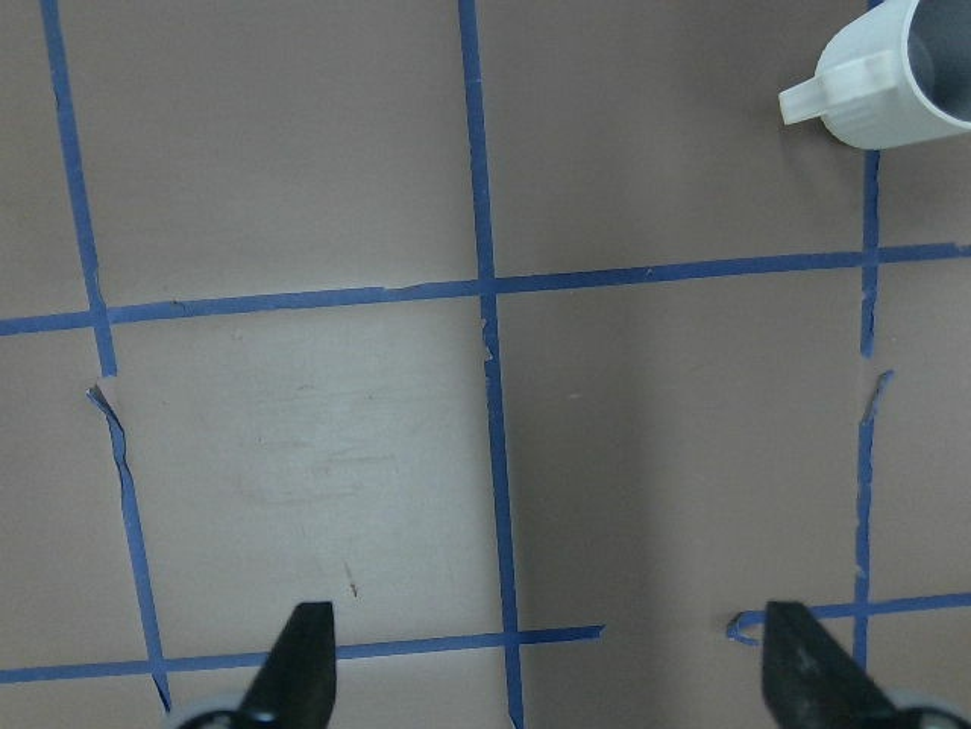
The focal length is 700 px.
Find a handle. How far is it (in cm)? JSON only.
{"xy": [854, 79], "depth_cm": 34.3}
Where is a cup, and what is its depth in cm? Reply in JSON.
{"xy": [891, 82], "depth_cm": 33.7}
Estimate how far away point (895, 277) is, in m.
0.444
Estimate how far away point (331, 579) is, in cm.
46.9
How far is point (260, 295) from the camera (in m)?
0.436
